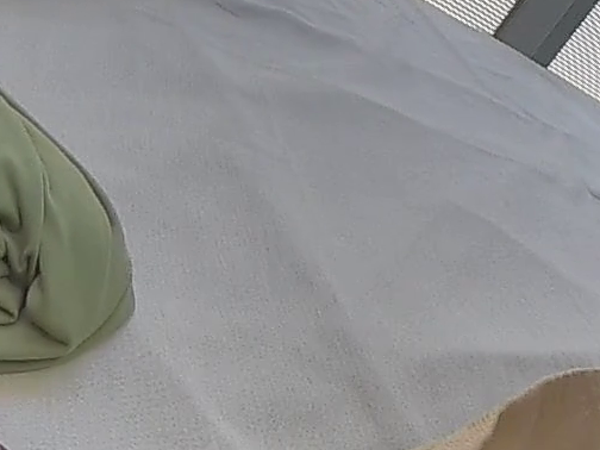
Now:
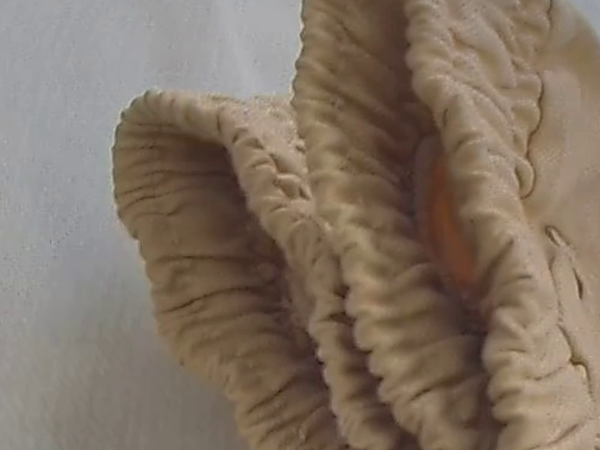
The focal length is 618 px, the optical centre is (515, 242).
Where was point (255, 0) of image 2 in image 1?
[219, 378]
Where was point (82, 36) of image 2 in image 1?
out of view
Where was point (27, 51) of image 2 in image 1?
out of view
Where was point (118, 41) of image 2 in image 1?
out of view
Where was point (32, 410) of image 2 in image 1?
out of view
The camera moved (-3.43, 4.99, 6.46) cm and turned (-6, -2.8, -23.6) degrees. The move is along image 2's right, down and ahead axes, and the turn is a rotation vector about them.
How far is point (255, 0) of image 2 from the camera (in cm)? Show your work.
Match in image 1: (219, 378)
Lens distortion: too large to triangulate
Estimated depth ~ 15.9 cm
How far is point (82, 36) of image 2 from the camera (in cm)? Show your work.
Match in image 1: out of view, so can't triangulate
Estimated depth ~ 10.9 cm
